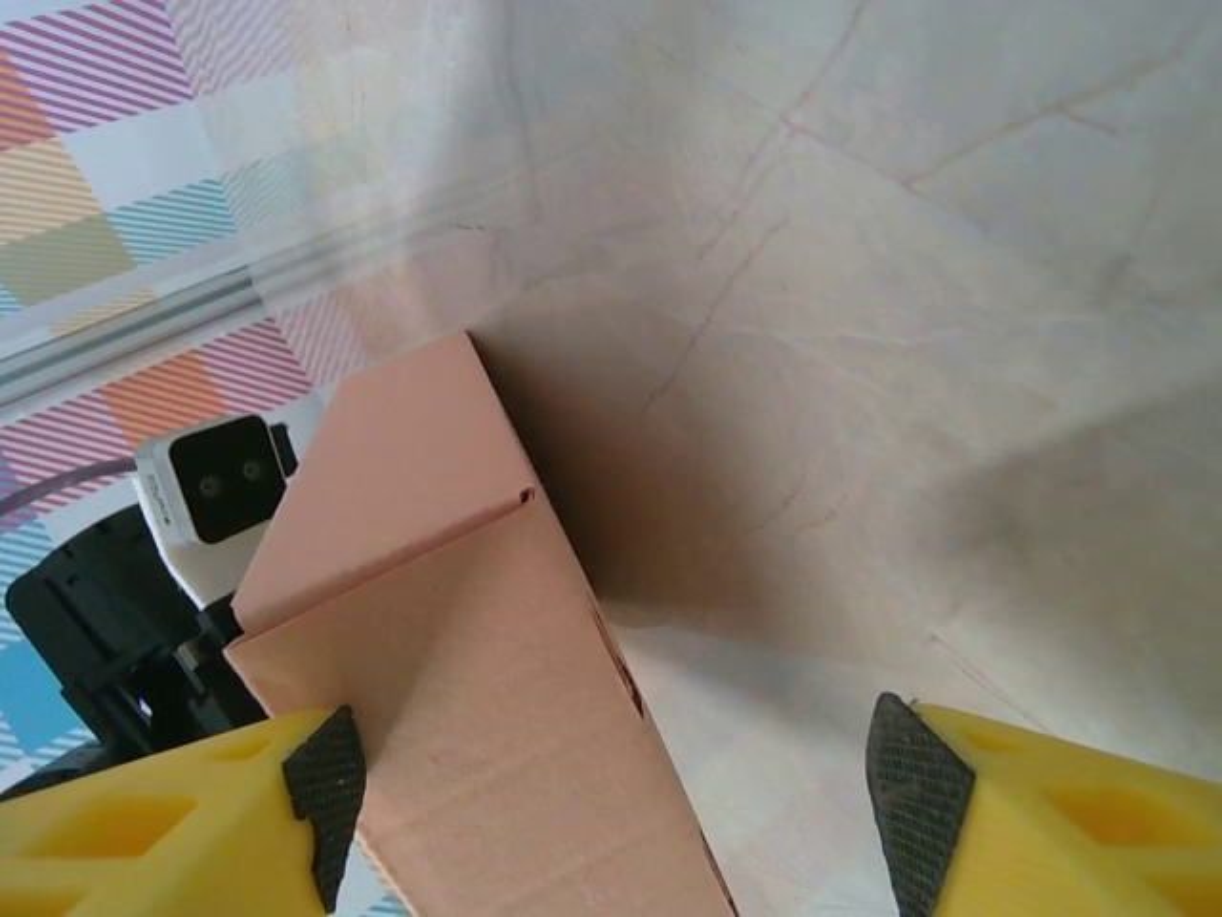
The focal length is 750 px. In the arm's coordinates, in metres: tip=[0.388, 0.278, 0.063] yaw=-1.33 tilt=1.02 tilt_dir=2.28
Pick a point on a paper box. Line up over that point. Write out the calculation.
Paper box: at (478, 707)
Where the gripper would land: (889, 547)
Error right in the picture ≈ -0.015 m
Error up in the picture ≈ -0.002 m
Picture right, in the arm's axes = (cos(yaw), sin(yaw)) = (cos(-1.33), sin(-1.33)) = (0.238, -0.971)
Picture up, in the arm's axes = (-sin(yaw), cos(yaw)) = (0.971, 0.238)
Move = error right * picture right + error up * picture up = -0.015 * (0.238, -0.971) + (-0.002) * (0.971, 0.238) = (-0.006, 0.014) m
Goal = tip + move = (0.388, 0.278) + (-0.006, 0.014) = (0.382, 0.292) m
Length of the move = sqrt((-0.006)^2 + 0.014^2) = 0.015 m
Lined up to begin with (within 0.02 m)? 0.015 < 0.02, so yes
